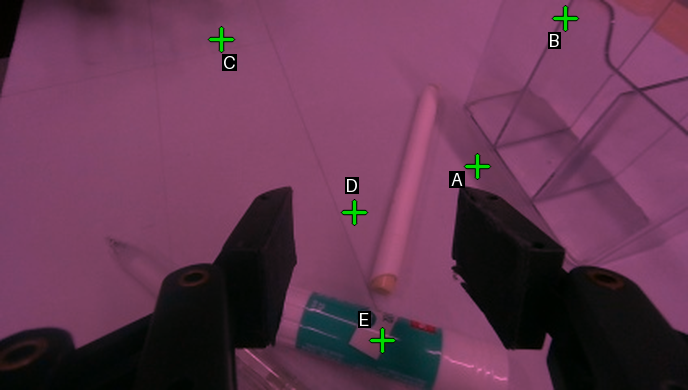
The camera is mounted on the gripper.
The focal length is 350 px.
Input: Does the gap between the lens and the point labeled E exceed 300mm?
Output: No
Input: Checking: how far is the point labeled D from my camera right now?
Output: Around 197mm
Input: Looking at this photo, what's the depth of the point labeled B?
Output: Around 145mm
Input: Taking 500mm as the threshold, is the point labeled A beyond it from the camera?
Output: No
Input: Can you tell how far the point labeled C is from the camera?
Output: Around 283mm
